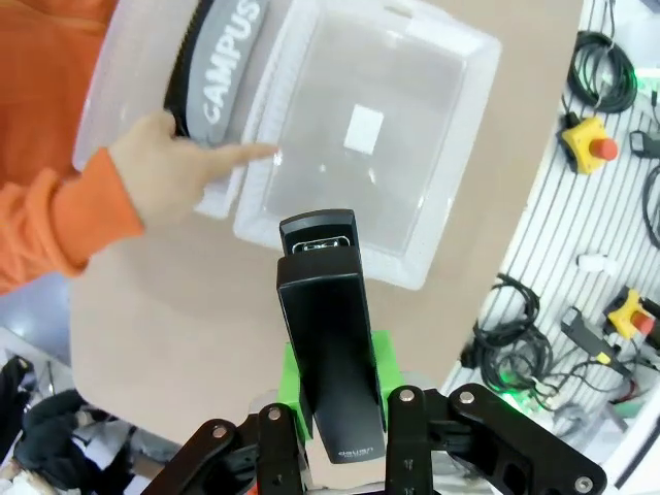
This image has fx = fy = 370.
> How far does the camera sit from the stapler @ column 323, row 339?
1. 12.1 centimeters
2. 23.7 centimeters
1.
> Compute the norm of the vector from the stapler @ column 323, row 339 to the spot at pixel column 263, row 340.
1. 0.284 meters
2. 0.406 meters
2.
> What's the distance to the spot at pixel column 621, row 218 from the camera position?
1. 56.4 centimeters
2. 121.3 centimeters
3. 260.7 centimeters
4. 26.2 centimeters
1.
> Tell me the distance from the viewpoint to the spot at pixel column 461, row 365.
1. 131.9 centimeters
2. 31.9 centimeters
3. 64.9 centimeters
3.
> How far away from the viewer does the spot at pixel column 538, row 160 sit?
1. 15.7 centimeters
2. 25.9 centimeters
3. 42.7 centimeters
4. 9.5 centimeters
3.
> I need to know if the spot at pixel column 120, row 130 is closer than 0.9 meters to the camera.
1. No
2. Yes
2.
